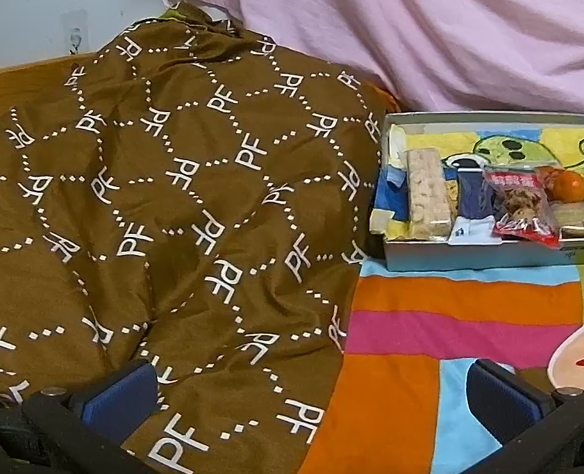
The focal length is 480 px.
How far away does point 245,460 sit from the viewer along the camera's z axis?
244 millimetres

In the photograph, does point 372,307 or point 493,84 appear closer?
point 372,307

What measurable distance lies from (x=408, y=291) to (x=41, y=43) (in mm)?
903

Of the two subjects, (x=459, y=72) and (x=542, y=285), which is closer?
(x=542, y=285)

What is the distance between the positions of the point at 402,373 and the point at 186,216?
0.216m

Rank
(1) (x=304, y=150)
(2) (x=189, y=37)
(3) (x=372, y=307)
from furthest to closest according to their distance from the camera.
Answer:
(2) (x=189, y=37), (1) (x=304, y=150), (3) (x=372, y=307)

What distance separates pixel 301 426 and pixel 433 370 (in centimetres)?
11.5

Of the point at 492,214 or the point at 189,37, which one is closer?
the point at 492,214

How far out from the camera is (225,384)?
28.8cm

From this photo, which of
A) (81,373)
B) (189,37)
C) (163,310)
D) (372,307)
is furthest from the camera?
(189,37)

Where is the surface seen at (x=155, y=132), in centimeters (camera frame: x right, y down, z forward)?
(-13.5, -10.2, 45.2)

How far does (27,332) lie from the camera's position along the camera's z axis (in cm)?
25.1

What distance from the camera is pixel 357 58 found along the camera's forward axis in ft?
2.060

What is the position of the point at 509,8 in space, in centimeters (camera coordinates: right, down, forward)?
(29.6, -31.8, 55.9)

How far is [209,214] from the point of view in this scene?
0.415 metres

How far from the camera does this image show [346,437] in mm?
269

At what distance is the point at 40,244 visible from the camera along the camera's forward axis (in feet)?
0.973

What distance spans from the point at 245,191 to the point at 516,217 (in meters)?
0.243

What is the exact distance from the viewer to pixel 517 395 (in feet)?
0.326

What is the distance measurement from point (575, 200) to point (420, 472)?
0.302 m

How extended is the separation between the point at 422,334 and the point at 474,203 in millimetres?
143

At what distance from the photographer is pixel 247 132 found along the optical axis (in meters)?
0.465

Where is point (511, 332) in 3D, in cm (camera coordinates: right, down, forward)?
(17.3, 7.6, 34.7)
